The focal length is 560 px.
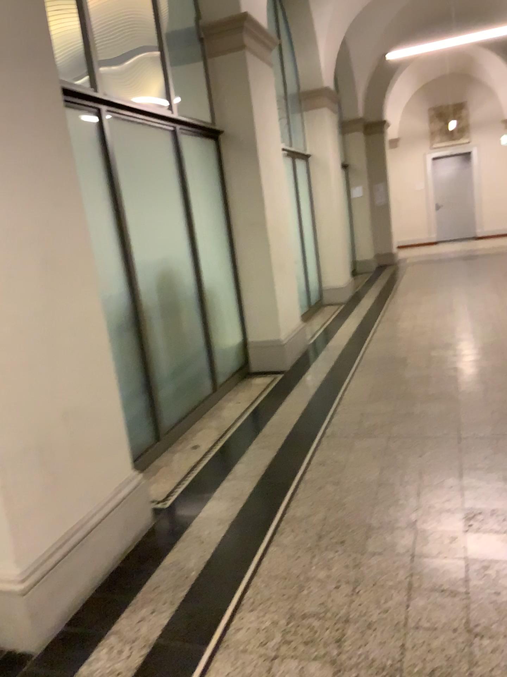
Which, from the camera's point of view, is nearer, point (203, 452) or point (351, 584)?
point (351, 584)

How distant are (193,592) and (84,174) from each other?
2204 millimetres

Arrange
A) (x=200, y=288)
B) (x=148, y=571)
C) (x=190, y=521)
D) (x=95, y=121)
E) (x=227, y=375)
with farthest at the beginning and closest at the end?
(x=227, y=375) > (x=200, y=288) > (x=95, y=121) > (x=190, y=521) > (x=148, y=571)

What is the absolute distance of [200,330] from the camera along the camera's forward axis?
4406mm

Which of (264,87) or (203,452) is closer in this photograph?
(203,452)

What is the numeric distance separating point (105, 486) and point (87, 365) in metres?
0.55

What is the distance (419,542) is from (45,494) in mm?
1522

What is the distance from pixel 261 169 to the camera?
16.4 ft

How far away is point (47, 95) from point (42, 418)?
1.30m

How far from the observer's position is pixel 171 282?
399cm

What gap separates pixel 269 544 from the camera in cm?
248

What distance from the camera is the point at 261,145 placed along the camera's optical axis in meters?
4.98

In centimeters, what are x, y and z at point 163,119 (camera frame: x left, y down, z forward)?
(62, -149, 396)

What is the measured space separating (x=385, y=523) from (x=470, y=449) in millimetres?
890

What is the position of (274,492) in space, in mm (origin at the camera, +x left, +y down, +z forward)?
(-118, 849, 2973)

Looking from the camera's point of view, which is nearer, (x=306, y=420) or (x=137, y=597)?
(x=137, y=597)

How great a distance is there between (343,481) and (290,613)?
1.03 metres

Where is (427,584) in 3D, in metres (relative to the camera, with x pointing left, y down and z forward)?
(-0.65, 0.94, 2.08)

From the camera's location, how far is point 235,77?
4.87 m

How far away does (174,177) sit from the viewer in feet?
13.4

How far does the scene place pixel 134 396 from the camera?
340 cm

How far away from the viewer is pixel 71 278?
92.8 inches

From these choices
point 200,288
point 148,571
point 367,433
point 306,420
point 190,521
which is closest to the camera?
point 148,571
